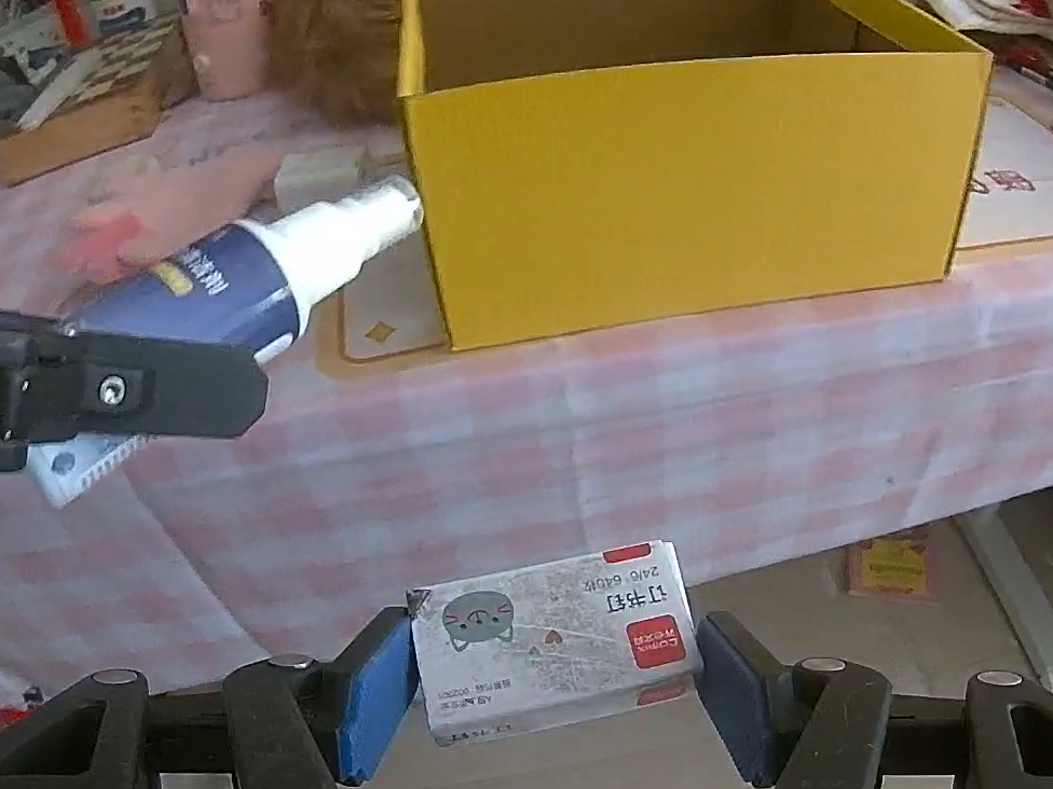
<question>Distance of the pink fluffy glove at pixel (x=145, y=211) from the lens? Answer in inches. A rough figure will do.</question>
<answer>Depth: 17 in.</answer>
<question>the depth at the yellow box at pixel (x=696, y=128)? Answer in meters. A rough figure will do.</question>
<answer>I'd estimate 0.28 m.</answer>
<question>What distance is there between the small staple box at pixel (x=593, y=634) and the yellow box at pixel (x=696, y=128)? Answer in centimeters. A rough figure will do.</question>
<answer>My estimate is 22 cm.</answer>
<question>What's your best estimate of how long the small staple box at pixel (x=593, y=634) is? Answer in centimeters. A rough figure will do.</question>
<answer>It's about 5 cm long.</answer>
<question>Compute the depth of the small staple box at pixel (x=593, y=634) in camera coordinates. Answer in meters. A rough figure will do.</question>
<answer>About 0.14 m.</answer>
